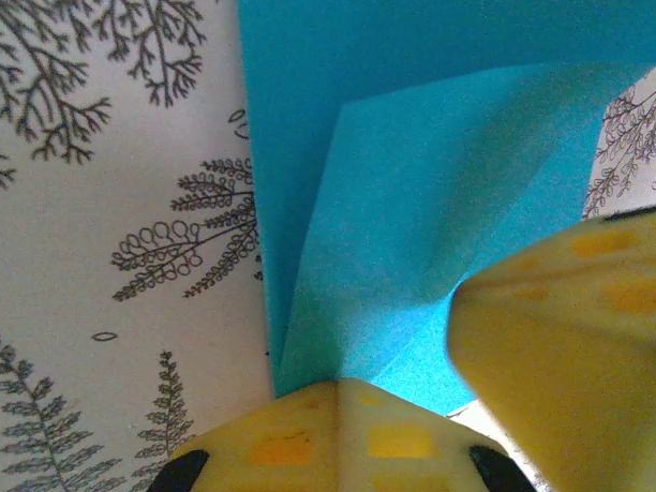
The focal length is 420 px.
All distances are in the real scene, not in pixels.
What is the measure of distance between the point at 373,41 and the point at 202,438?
0.233 ft

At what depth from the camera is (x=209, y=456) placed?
0.204ft

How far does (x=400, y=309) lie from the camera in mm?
92

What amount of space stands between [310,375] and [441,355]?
1.51 inches

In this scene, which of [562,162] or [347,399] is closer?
[347,399]

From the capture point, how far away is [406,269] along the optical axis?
0.290ft

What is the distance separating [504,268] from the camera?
0.08 m

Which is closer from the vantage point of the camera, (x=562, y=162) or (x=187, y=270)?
(x=187, y=270)

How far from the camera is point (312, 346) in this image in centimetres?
8.4

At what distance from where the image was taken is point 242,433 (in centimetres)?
6.9

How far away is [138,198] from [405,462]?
0.05m

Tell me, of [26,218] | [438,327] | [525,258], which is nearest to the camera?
[26,218]

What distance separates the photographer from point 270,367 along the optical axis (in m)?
0.08

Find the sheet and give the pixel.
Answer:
(434,151)

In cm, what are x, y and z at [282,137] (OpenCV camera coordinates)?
(-0.7, -1.7, 6.7)

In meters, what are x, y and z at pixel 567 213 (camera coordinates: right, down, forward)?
(0.066, -0.009, 0.114)

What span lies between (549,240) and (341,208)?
4.3 cm

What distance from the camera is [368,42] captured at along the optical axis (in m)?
0.07
